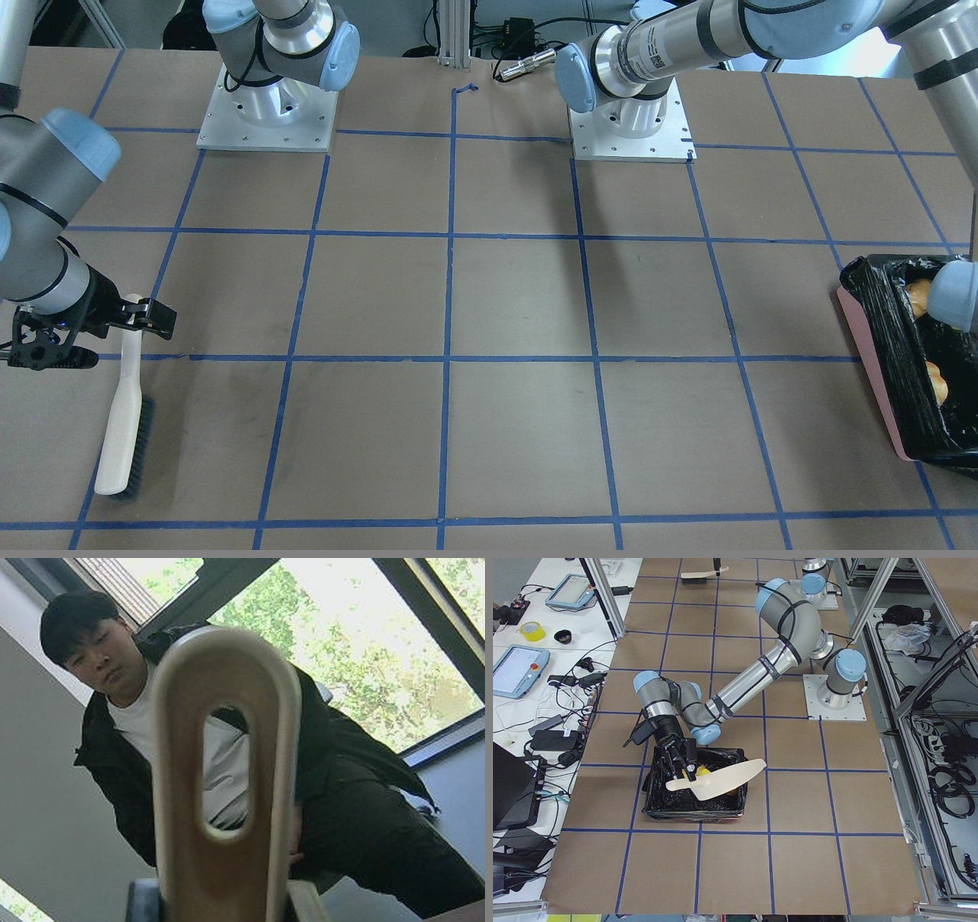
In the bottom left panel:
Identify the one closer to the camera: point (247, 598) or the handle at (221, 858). the handle at (221, 858)
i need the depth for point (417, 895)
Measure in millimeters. 1162 millimeters
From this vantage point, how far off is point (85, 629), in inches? 50.5 inches
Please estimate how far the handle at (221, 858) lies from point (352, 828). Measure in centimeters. 105.6 centimeters
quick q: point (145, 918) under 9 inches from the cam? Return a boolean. true
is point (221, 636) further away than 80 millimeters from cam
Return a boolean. true
